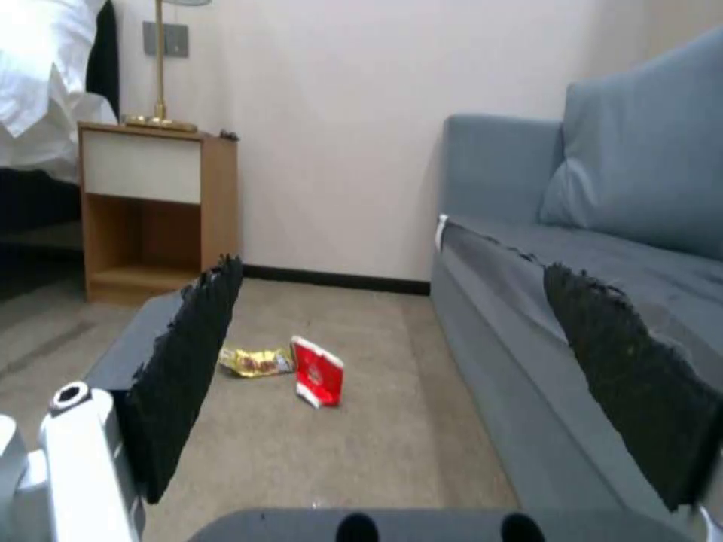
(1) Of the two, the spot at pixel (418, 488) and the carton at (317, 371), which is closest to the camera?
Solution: the spot at pixel (418, 488)
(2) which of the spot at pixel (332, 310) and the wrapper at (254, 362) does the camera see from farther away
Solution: the spot at pixel (332, 310)
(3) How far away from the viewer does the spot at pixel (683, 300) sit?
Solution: 49 cm
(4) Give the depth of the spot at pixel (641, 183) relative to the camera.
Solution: 99 cm
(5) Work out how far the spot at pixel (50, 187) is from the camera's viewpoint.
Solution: 115 cm
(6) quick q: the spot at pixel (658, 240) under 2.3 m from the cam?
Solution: yes
